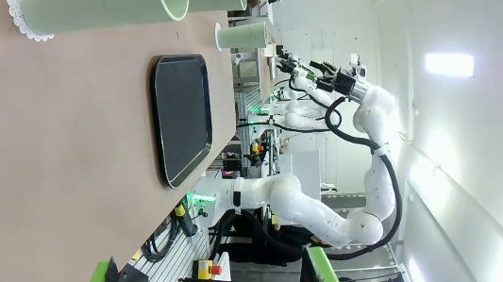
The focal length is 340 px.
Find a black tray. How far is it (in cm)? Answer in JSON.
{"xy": [178, 75], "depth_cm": 68.6}
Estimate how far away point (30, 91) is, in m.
0.312
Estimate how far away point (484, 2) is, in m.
1.974
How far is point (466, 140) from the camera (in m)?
2.468
